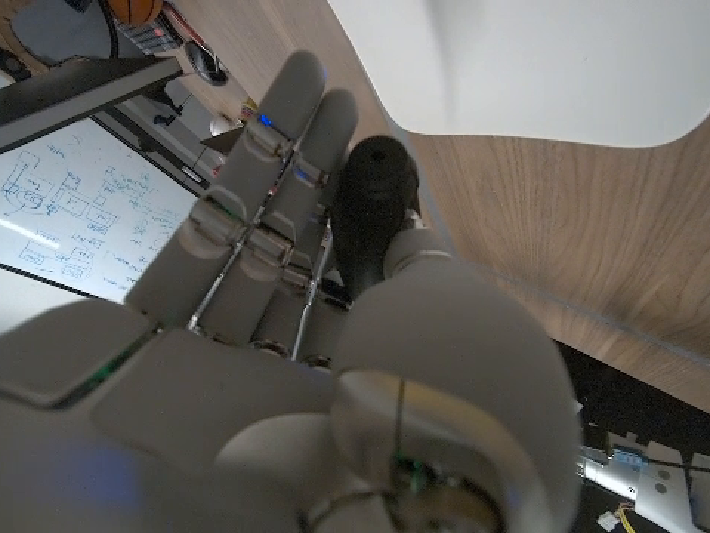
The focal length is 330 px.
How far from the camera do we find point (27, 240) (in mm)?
1429

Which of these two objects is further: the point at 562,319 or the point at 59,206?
the point at 59,206

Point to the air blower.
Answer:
(372, 196)

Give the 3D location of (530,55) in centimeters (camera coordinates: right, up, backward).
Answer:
(9.6, 10.8, -19.4)

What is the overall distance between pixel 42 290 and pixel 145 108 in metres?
1.136

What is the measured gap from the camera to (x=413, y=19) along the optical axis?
0.211 m

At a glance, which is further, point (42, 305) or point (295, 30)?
point (42, 305)

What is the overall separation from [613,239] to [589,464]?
23.3cm

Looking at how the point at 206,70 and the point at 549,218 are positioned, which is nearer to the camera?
the point at 549,218

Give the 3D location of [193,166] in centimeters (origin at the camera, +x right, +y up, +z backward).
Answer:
(-100.7, 56.8, -195.5)

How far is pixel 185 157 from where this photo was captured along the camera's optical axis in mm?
1905

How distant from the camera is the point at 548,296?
51.8cm

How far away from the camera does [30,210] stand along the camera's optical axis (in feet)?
4.606

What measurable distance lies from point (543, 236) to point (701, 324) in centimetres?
16.8

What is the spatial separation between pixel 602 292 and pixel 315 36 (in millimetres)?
412

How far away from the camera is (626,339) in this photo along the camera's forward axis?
498 mm

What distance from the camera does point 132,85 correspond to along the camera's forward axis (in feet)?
1.517

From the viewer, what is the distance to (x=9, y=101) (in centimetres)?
45.2
